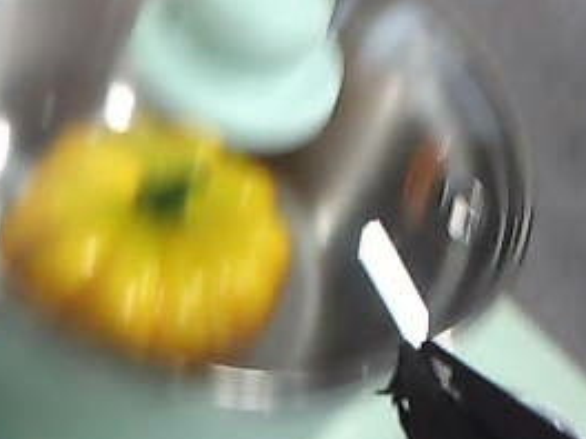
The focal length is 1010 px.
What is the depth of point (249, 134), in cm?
22.6
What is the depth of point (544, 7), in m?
0.528
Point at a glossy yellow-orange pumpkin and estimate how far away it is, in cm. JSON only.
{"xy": [145, 238], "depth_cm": 24.4}
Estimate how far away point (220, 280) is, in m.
0.243
